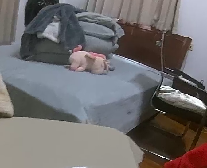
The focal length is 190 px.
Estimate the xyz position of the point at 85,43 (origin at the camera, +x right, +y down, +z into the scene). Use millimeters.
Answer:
(-141, -344, 1534)

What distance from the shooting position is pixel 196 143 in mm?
1824

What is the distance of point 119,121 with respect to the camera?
3.701 feet

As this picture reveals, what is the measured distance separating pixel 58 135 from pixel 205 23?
256.2 cm

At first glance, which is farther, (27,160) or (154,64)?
(154,64)

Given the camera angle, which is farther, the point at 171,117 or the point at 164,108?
the point at 171,117

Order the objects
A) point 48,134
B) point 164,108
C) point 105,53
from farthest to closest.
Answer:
1. point 105,53
2. point 164,108
3. point 48,134

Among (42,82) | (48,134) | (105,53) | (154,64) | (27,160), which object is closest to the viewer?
(27,160)

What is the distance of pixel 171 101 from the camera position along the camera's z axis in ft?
4.165

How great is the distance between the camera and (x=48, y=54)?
5.056 ft

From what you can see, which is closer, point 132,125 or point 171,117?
point 132,125

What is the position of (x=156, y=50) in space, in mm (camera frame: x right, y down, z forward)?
(736, -500, 2559)

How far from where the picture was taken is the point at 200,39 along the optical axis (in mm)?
2299

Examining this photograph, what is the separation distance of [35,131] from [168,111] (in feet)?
3.445

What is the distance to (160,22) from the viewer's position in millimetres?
2496

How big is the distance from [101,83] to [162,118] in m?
1.306

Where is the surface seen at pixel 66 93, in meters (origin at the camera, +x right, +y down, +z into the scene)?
(-0.169, 0.044, 0.848)

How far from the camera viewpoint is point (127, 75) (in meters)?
1.653

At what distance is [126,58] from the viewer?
2.553m

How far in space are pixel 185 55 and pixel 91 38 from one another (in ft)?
4.760

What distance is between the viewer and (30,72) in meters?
1.096

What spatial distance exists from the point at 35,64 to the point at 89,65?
39.7cm

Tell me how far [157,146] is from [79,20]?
1.259 metres
